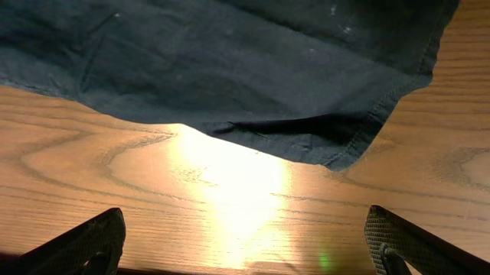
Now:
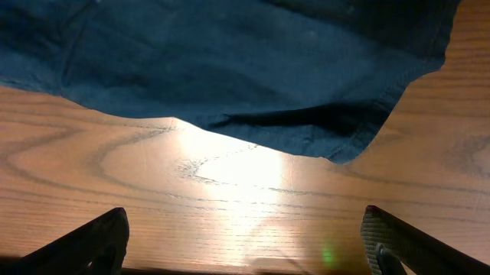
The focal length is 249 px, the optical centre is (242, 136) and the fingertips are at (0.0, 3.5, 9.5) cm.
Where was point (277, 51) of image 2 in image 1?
[279, 65]
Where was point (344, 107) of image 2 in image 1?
[342, 117]
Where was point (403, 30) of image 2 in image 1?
[394, 50]
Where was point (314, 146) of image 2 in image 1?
[312, 153]
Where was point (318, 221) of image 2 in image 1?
[316, 226]
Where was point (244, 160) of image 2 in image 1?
[246, 165]
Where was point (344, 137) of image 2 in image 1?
[340, 145]
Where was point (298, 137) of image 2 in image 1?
[297, 144]
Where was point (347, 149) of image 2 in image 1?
[343, 157]
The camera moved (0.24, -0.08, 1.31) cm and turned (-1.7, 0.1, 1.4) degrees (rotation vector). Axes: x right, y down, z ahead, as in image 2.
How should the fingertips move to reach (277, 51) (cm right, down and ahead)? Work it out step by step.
Same point in image 1: (279, 65)
Lens distortion: small
With the camera's turn undone = (279, 65) rotated by (1.7, -0.1, -1.4) degrees = (277, 56)
Parallax in y = 56 − 51 = 5 px, too small to triangulate
Depth by eye ≈ 17.7 cm
Right of the camera = (x − centre x) × depth ÷ focal length = (277 − 242) × 17.7 ÷ 249 = 2.5 cm
Down from the camera = (y − centre y) × depth ÷ focal length = (51 − 136) × 17.7 ÷ 249 = -6.0 cm
Offset = (right, down, depth) − fingertips = (2.5, -6.0, 17.7) − (0.0, 3.5, 9.5) = (2.5, -9.5, 8.2) cm
Between the fingers? no
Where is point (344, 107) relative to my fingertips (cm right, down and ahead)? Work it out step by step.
Same point in image 1: (342, 117)
Lens distortion: small
With the camera's turn undone = (342, 117) rotated by (1.7, -0.1, -1.4) degrees = (341, 107)
Parallax in x = 341 − 344 = -3 px, too small to triangulate
Depth by eye ≈ 19.4 cm
Right of the camera = (x − centre x) × depth ÷ focal length = (344 − 242) × 19.4 ÷ 249 = 7.9 cm
Down from the camera = (y − centre y) × depth ÷ focal length = (107 − 136) × 19.4 ÷ 249 = -2.3 cm
Offset = (right, down, depth) − fingertips = (7.9, -2.3, 19.4) − (0.0, 3.5, 9.5) = (7.9, -5.8, 9.9) cm
Between the fingers? no
